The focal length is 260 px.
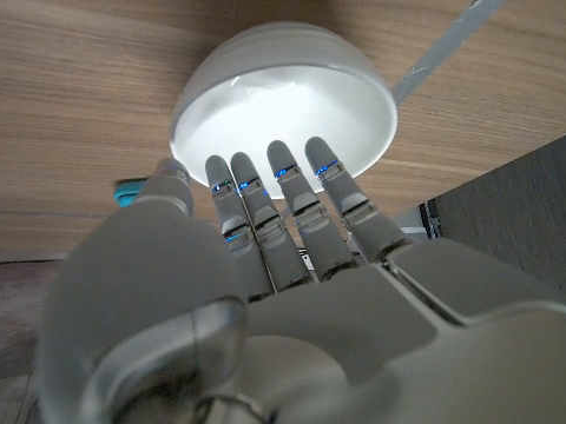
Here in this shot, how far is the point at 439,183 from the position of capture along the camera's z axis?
40.3 centimetres

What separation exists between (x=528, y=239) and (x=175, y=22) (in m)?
1.794

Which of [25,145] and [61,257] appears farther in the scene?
[61,257]

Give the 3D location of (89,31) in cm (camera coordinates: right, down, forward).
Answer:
(-12.0, -10.2, 15.3)

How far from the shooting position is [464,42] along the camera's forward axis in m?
0.195

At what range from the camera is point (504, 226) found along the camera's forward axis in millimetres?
1520

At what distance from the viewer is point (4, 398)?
1.435ft

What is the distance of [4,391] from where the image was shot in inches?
17.50

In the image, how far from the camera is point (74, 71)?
174 mm

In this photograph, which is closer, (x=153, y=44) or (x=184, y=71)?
(x=153, y=44)

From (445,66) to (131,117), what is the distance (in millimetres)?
252

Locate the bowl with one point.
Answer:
[281, 112]

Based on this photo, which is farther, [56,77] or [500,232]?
[500,232]

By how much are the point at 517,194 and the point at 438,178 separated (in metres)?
1.475

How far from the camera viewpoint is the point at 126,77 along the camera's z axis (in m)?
0.184

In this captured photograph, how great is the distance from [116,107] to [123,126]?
24mm

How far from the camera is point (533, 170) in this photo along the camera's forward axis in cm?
146.3

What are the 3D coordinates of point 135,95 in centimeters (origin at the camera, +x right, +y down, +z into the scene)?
(-11.9, -8.5, 20.1)
